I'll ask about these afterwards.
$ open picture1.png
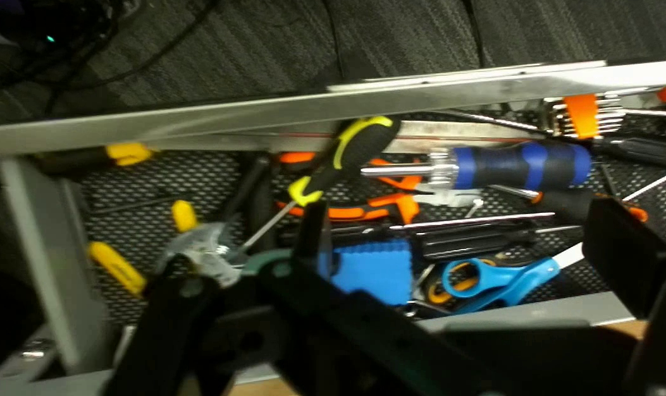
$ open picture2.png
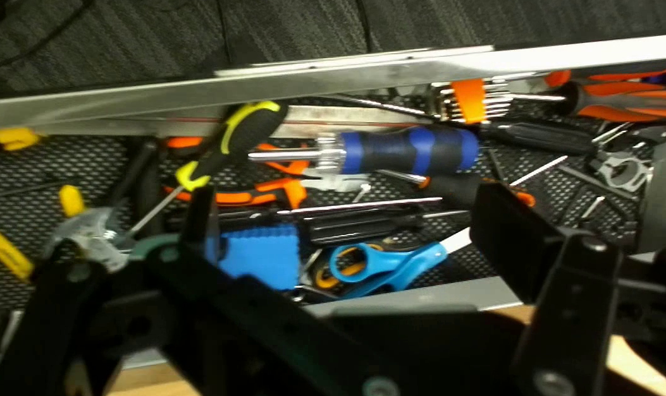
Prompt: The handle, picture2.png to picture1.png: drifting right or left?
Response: Right

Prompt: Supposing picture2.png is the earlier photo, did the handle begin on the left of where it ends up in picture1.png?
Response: Yes

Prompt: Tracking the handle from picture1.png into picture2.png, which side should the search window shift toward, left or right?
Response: Left

